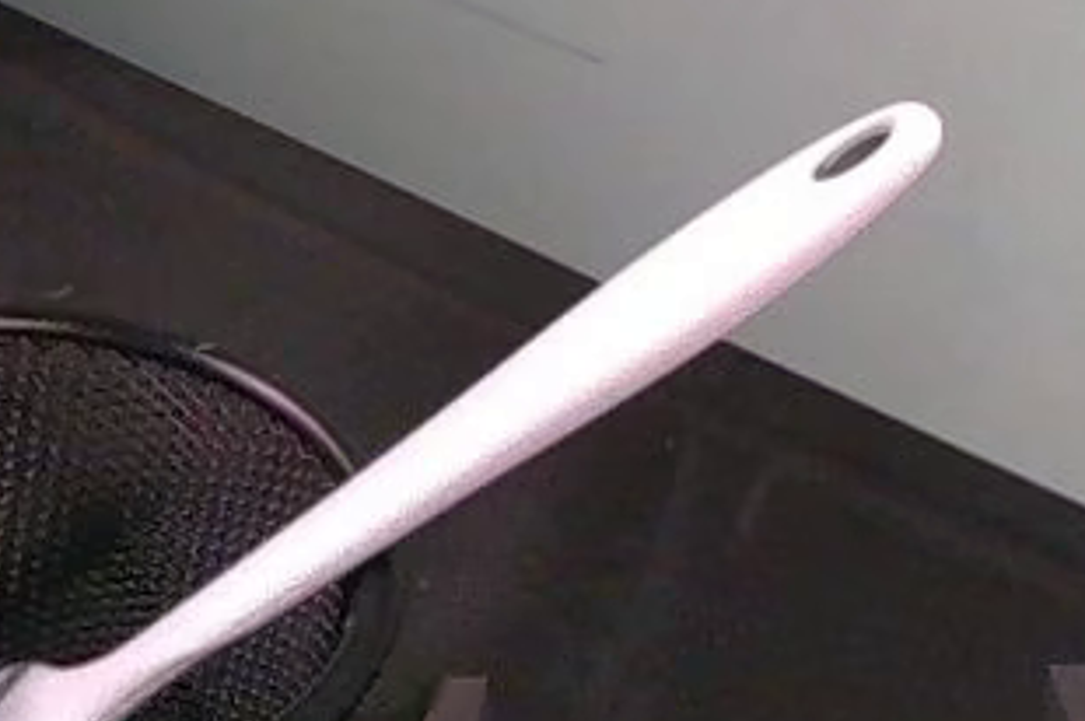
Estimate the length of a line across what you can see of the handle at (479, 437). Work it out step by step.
Real size ≈ 13.0 cm
Edges: (107, 698), (936, 117)
Size in pixels = sqrt((936 - 107)^2 + (698 - 117)^2) = 1012 px
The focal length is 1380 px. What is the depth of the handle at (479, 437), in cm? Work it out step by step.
Distance from the camera = focal length * real size / size in pixels = 1380 * 13.0 / 1012 = 17.7 cm
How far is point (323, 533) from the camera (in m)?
0.176
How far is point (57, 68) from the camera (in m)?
0.457
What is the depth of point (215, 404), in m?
0.202
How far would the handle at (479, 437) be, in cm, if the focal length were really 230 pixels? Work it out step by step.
Distance from the camera = focal length * real size / size in pixels = 230 * 13.0 / 1012 = 3.0 cm
